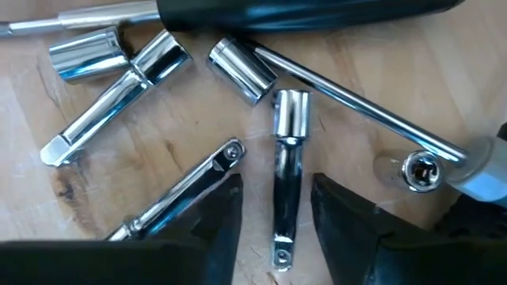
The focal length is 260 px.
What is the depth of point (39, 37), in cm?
10.8
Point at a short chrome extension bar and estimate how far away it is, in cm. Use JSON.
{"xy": [287, 171], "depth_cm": 10.2}
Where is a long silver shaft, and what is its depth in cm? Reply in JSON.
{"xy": [357, 100], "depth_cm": 10.3}
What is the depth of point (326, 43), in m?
0.113
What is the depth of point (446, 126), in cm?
11.5
